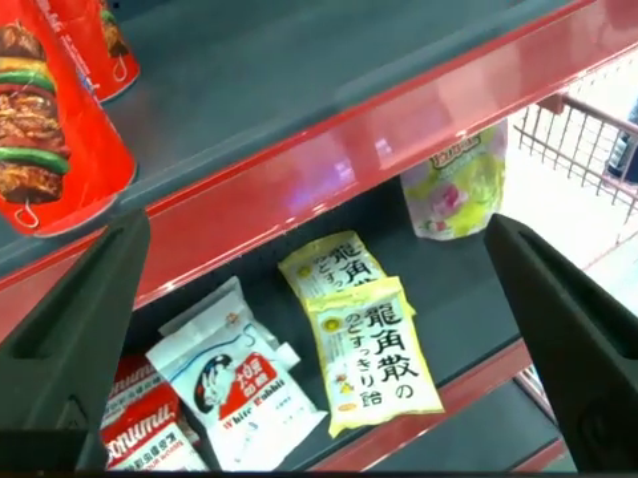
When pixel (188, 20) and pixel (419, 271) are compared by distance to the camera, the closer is pixel (188, 20).
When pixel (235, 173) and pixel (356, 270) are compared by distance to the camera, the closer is pixel (235, 173).
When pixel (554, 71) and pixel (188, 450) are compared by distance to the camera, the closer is pixel (554, 71).
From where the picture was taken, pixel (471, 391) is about 55.3 cm away.
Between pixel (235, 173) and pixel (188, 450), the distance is 42.6 cm.
